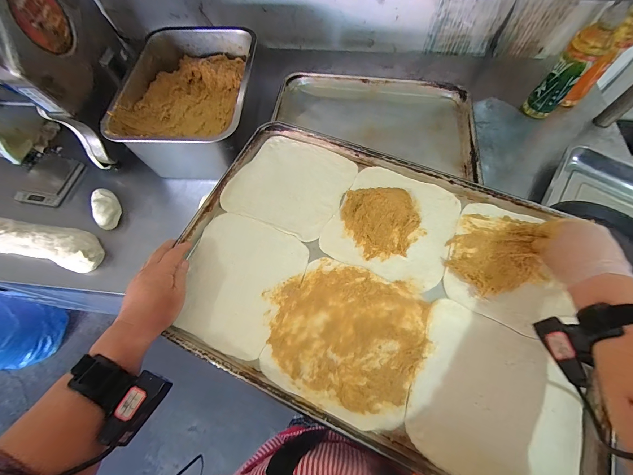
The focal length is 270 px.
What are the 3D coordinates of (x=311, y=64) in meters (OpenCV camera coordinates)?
(-0.016, -0.517, 0.811)

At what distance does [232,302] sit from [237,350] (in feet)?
0.225

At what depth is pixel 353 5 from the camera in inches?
29.83

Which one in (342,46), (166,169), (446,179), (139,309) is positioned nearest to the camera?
(139,309)

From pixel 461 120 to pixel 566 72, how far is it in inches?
10.40

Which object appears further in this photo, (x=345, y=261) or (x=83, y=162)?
(x=83, y=162)

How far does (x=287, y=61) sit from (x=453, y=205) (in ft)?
2.153

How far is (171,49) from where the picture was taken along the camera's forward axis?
2.212 feet

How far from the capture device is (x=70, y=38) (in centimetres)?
50.4

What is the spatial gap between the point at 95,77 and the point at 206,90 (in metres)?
0.212

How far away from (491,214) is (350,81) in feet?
1.347

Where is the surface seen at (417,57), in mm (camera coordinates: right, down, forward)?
(312, -557, 841)

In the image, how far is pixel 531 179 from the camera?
62.3cm

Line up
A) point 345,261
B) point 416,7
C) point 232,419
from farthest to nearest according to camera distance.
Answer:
point 232,419
point 416,7
point 345,261

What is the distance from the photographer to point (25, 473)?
0.237 m

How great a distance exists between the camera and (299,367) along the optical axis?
35.9cm

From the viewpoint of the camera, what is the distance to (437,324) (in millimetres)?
379

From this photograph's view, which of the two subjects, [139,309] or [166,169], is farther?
[166,169]

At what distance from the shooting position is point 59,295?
90.7cm

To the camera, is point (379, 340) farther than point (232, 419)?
No

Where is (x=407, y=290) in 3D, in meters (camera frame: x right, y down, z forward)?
(0.133, 0.077, 0.397)

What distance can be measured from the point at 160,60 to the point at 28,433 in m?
0.737

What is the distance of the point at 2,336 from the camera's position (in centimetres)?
101.4
